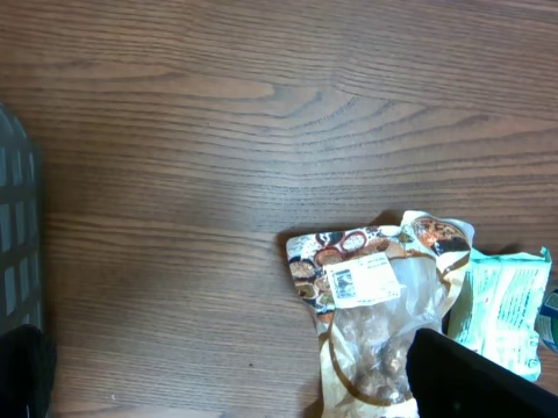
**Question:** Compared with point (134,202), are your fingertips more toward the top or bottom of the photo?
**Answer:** The fingertips are nearer the bottom of the photo than point (134,202).

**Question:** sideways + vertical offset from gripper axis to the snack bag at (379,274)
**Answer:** Move 115 mm right and 98 mm down.

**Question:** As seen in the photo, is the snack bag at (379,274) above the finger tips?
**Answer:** Yes.

